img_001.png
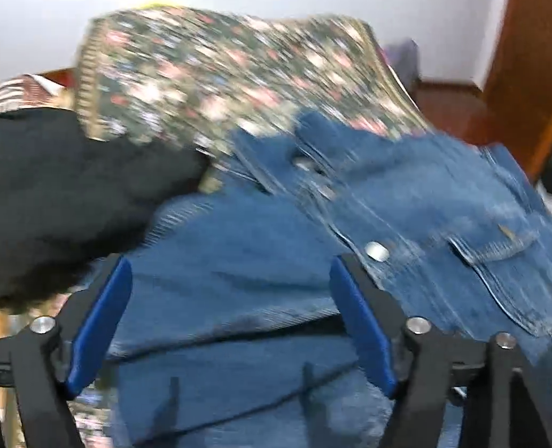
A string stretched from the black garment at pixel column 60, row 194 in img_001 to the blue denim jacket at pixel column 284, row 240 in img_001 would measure 23.5 centimetres.
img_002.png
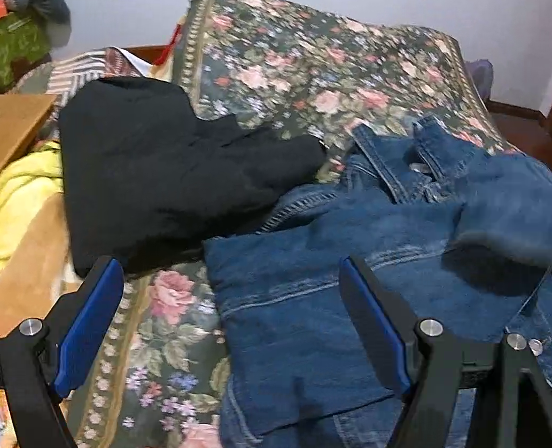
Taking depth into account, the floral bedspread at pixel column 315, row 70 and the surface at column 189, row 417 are 49.9 centimetres apart.
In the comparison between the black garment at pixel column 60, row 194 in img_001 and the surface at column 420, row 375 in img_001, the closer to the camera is the surface at column 420, row 375 in img_001.
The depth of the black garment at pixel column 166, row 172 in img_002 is 30.7 centimetres.
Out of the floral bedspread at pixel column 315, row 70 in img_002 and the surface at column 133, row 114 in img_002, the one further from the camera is the floral bedspread at pixel column 315, row 70 in img_002.
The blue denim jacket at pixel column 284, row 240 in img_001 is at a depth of 29.3 centimetres.
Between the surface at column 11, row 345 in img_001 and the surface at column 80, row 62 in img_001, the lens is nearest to the surface at column 11, row 345 in img_001.
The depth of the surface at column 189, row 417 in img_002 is 22.8 centimetres.
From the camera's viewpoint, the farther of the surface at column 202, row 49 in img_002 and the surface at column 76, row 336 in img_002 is the surface at column 202, row 49 in img_002.
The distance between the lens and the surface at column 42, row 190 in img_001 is 28.8 centimetres.
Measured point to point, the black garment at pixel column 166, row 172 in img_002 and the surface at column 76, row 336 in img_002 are 25.7 centimetres apart.
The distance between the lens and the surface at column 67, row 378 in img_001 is 5.7 centimetres.
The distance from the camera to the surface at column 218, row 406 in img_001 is 18.7 centimetres.
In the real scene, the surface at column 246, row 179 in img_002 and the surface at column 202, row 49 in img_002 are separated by 35.2 centimetres, point to point.
